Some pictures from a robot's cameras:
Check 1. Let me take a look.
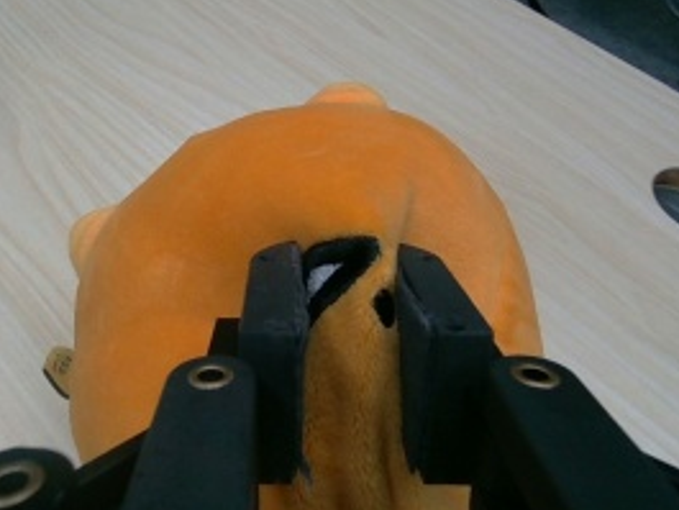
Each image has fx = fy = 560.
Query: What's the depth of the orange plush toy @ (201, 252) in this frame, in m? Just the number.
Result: 0.102
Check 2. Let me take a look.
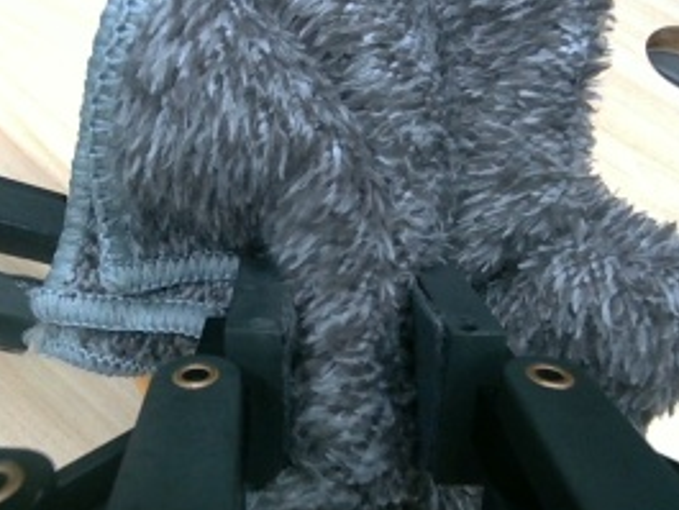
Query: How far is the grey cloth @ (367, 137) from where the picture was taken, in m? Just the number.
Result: 0.092
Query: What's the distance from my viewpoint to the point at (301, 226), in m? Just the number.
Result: 0.086
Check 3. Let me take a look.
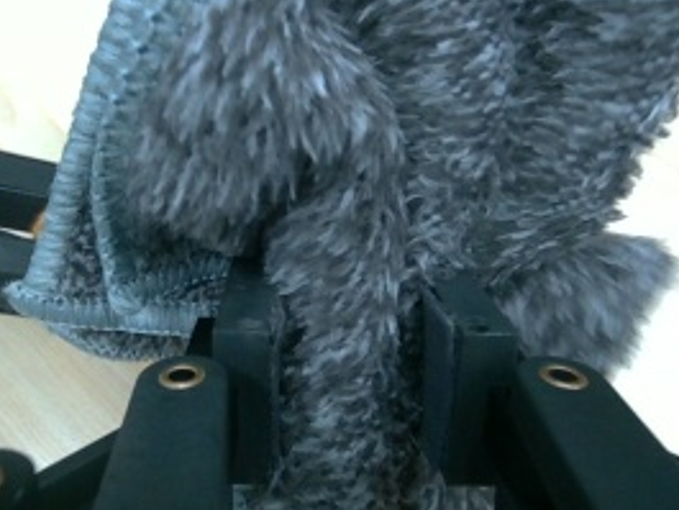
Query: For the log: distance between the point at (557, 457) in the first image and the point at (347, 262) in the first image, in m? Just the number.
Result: 0.046
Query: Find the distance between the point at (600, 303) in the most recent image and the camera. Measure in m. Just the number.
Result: 0.095
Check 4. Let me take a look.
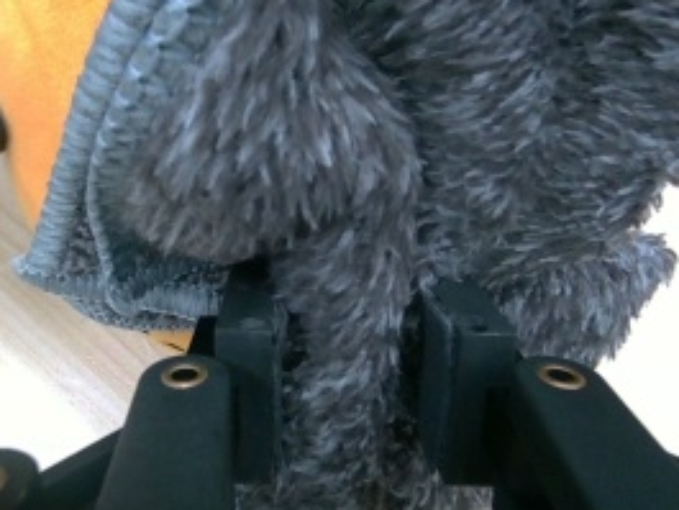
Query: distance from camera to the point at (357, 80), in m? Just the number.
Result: 0.071
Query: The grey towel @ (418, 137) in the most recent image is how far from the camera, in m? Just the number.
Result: 0.079
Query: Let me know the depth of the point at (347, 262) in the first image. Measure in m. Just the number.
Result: 0.093
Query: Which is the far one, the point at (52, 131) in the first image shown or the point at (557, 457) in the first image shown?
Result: point at (52, 131) in the first image shown
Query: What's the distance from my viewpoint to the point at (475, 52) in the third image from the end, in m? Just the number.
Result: 0.103
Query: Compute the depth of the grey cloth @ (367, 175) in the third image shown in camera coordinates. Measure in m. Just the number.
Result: 0.078
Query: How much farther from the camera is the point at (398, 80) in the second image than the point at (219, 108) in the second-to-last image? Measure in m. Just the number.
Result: 0.021
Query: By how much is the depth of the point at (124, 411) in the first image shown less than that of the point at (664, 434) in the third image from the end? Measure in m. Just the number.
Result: 0.124
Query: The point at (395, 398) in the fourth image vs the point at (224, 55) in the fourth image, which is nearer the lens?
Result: point at (224, 55) in the fourth image
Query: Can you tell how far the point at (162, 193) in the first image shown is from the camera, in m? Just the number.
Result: 0.115
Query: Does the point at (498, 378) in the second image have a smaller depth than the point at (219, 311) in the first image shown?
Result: Yep.
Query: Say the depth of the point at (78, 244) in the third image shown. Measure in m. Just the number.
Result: 0.083
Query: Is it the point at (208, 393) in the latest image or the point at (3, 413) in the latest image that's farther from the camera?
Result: point at (3, 413) in the latest image
